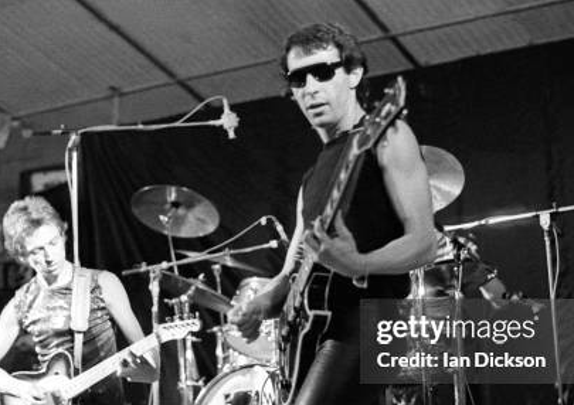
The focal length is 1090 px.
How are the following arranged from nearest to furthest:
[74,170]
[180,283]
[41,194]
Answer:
[74,170]
[180,283]
[41,194]

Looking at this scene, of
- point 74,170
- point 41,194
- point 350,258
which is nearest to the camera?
point 350,258

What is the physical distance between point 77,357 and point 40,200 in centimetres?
79

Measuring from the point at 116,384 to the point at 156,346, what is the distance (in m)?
0.37

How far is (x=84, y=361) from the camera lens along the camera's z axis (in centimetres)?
498

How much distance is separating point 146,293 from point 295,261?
5.42 m

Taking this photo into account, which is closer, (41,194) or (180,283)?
(180,283)

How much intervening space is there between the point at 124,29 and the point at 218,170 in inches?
53.0

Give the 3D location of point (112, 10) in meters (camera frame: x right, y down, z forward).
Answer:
(-1.22, -1.35, 7.69)

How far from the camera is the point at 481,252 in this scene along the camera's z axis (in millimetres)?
7553

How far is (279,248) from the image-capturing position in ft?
26.7

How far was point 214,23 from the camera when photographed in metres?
7.72

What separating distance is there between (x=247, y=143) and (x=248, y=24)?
42.6 inches

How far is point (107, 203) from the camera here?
28.4ft

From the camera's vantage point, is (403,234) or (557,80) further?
(557,80)

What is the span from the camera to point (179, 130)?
342 inches

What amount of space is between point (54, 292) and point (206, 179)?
365cm

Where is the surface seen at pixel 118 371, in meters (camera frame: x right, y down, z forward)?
(-0.78, 0.78, 4.99)

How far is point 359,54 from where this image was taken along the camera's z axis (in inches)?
135

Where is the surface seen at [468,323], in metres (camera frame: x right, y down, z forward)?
(1.21, 0.81, 7.23)

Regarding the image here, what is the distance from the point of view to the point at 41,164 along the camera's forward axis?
907 cm

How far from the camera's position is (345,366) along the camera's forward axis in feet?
9.69

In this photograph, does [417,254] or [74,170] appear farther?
[74,170]
